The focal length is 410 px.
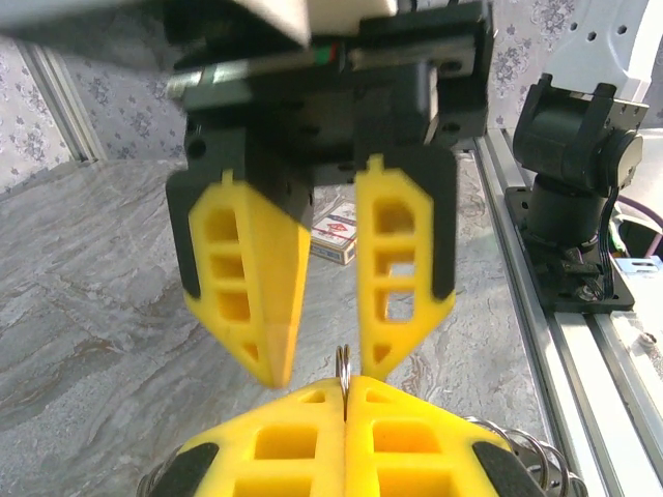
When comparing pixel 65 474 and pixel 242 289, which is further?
pixel 65 474

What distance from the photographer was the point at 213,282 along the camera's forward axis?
0.385 ft

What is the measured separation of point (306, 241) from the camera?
6.26 inches

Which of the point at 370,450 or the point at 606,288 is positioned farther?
the point at 606,288

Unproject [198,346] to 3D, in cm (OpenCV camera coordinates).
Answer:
(-11.5, 8.1, 33.6)

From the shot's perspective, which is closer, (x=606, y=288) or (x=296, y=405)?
(x=296, y=405)

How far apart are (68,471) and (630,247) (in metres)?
0.507

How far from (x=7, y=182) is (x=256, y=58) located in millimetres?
750

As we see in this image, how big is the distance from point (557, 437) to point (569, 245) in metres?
0.187

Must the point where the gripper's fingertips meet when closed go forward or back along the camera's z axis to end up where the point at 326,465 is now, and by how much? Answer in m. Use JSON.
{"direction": "back", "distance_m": 0.035}

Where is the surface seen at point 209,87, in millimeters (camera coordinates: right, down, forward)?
(-35, -44, 110)

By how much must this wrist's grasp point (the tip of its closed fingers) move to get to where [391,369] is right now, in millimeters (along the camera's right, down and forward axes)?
(14, -2, 18)

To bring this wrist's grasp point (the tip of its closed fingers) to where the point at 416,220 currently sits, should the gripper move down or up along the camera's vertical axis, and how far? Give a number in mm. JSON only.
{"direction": "up", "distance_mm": 42}

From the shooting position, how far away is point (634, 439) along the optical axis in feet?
0.799

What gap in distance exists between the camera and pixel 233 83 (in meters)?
0.109

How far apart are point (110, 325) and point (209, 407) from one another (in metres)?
0.145

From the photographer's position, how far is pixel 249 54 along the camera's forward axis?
0.109 metres

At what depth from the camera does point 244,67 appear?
0.360 feet

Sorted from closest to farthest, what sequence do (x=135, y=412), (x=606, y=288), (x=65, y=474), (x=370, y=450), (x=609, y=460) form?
(x=370, y=450) < (x=609, y=460) < (x=65, y=474) < (x=135, y=412) < (x=606, y=288)

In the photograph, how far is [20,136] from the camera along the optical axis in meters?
0.674

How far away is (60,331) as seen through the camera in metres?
0.366

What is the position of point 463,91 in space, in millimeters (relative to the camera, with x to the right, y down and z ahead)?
(38, -47, 120)

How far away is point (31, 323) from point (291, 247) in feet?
1.204

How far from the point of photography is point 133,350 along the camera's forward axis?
1.111 ft

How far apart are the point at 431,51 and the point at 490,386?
24.5cm

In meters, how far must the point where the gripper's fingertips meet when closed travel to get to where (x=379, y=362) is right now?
0.021

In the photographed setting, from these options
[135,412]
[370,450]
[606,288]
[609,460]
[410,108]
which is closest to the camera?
[370,450]
